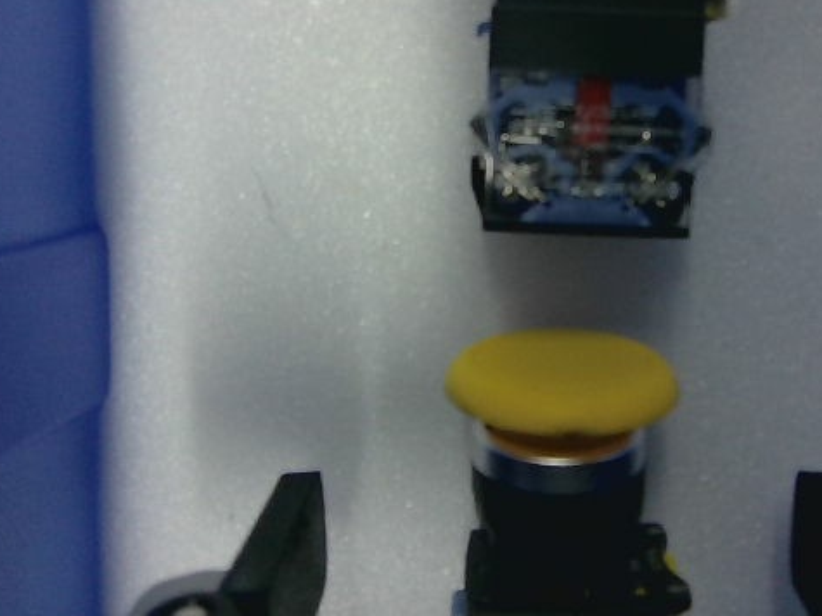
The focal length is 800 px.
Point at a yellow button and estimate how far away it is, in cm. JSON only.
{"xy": [552, 383], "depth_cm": 13.7}
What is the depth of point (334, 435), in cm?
16.3
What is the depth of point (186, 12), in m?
0.161
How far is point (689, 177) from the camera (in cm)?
13.1
